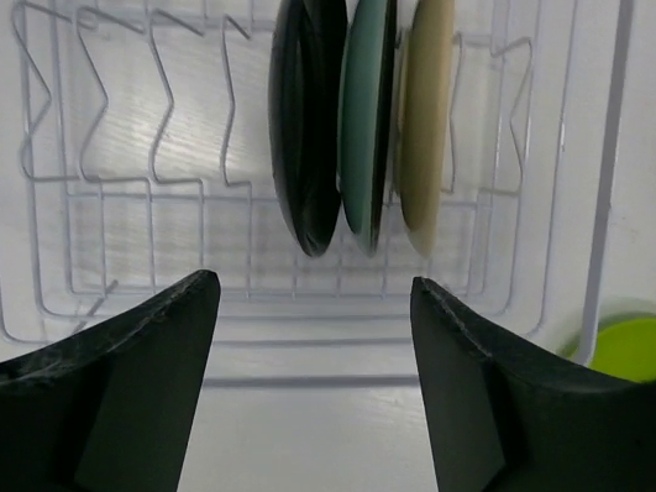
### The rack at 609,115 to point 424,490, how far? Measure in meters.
~0.311 m

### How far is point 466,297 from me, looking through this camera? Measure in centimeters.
~36.0 cm

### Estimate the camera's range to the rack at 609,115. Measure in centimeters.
~34.7 cm

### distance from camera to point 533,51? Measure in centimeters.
~33.1 cm

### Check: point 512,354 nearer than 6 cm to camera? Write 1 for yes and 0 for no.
0

